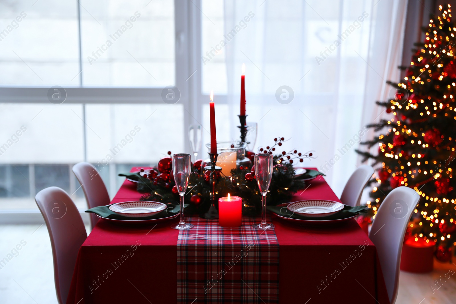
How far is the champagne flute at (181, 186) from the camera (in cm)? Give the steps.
Edges: (182, 153), (182, 230)
True size ~ 24.0 cm
Size in the image = 230 - 153 = 77 px
Focal length ~ 390 px
Distance from the camera = focal length * true size / size in the image = 390 * 24.0 / 77 = 121.6 cm
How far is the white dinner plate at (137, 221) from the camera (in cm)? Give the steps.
Edges: (96, 217), (177, 216)
True size ~ 26.0 cm
Size in the image = sqrt((177 - 96)**2 + (217 - 216)**2) = 81 px
Distance from the camera = focal length * true size / size in the image = 390 * 26.0 / 81 = 125.2 cm
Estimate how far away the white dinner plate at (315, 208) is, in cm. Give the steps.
Edges: (286, 207), (343, 207)
True size ~ 20.5 cm
Size in the image = 343 - 286 = 57 px
Distance from the camera = focal length * true size / size in the image = 390 * 20.5 / 57 = 140.3 cm
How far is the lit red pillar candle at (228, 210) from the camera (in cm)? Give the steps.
Edges: (228, 193), (228, 227)
True size ~ 10.9 cm
Size in the image = 227 - 193 = 34 px
Distance from the camera = focal length * true size / size in the image = 390 * 10.9 / 34 = 125.0 cm
